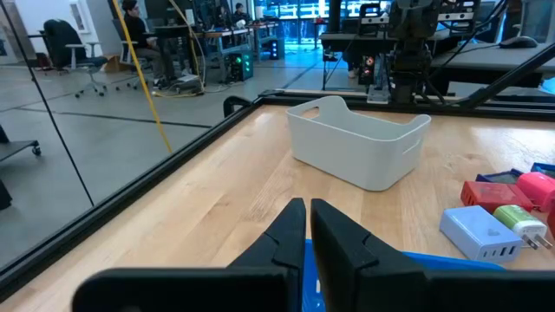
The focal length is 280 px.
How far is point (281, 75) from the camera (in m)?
5.014
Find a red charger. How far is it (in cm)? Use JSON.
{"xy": [486, 194], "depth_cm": 33.7}
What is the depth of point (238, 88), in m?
4.588
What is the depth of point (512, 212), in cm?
30.1
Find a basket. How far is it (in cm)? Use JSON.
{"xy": [362, 147], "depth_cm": 37.9}
